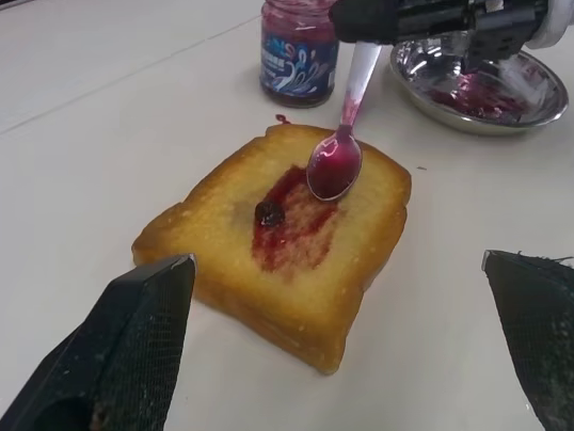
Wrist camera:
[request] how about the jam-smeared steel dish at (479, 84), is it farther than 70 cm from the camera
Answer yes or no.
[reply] no
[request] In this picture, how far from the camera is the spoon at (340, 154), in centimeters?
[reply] about 21.3 cm
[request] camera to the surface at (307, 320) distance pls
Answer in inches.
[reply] about 7.0 in
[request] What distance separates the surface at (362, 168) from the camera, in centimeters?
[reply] about 24.6 cm
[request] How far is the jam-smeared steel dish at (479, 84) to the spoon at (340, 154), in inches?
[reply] about 8.2 in
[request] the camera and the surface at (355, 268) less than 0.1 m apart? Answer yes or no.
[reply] no
